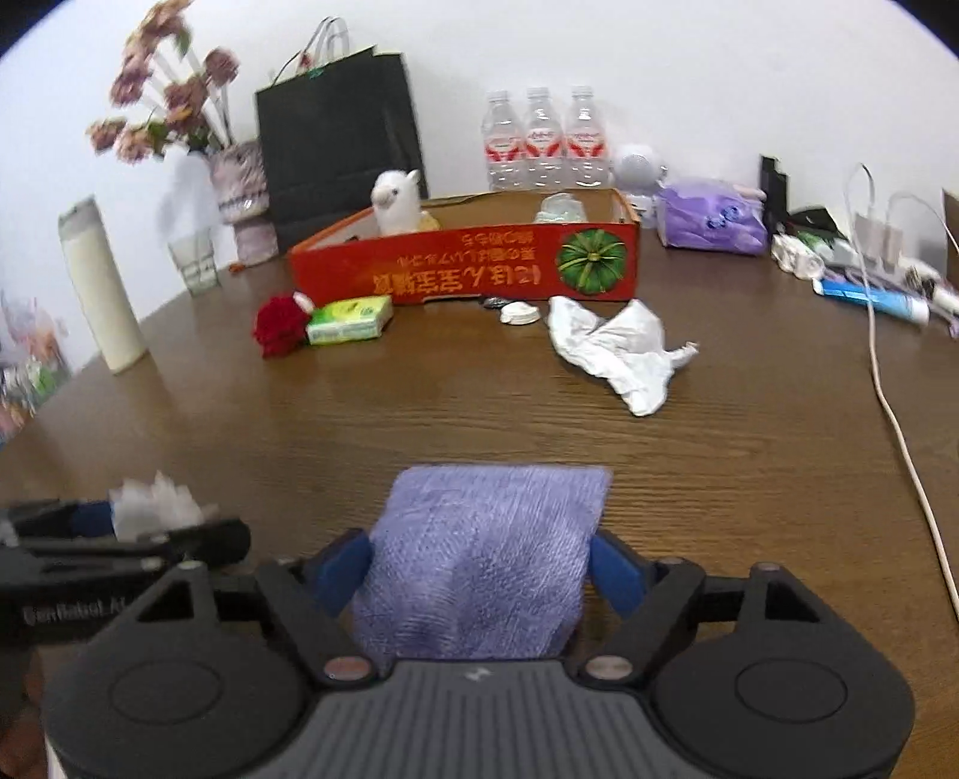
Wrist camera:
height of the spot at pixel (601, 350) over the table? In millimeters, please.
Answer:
20 mm
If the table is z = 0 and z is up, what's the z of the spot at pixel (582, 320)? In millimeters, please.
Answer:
29 mm
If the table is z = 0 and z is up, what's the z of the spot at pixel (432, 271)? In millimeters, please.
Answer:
34 mm
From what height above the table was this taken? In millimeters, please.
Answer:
146 mm
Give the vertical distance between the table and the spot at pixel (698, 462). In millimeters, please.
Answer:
0 mm
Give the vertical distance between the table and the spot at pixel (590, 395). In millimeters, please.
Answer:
0 mm
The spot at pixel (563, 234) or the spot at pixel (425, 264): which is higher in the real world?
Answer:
the spot at pixel (563, 234)
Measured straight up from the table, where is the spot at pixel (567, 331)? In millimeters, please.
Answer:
25 mm
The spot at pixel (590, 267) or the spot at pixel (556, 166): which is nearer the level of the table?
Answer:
the spot at pixel (590, 267)
